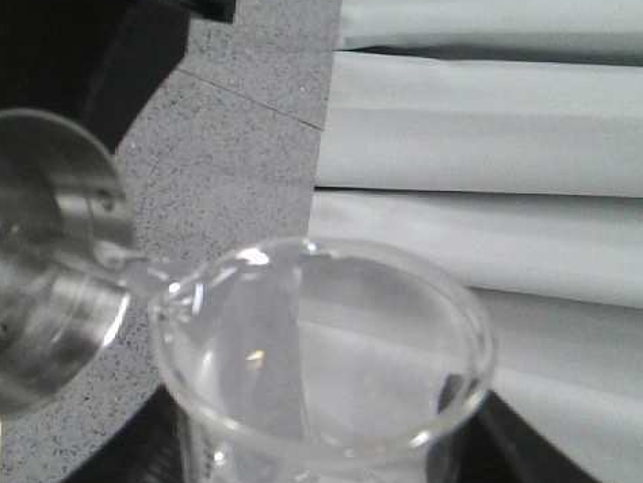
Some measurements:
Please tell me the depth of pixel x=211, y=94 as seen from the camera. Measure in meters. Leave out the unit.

0.426

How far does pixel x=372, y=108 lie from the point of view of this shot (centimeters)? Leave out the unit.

55.1

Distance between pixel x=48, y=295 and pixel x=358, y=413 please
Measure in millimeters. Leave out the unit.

60

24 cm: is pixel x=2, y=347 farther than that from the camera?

No.

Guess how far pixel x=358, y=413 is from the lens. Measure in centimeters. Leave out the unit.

12.6

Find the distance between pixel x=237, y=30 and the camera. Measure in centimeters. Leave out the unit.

44.2

